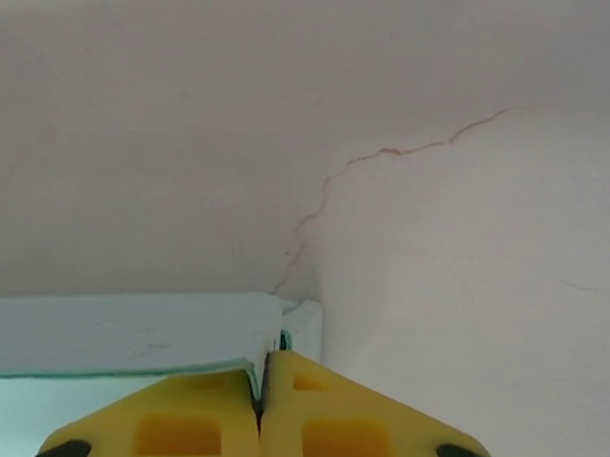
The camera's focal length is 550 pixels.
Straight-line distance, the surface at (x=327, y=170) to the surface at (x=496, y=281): 0.07 m.
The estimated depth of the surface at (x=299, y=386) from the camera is 0.08 m.
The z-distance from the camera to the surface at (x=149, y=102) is 0.22 m.
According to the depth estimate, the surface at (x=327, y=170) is 0.21 m from the camera.
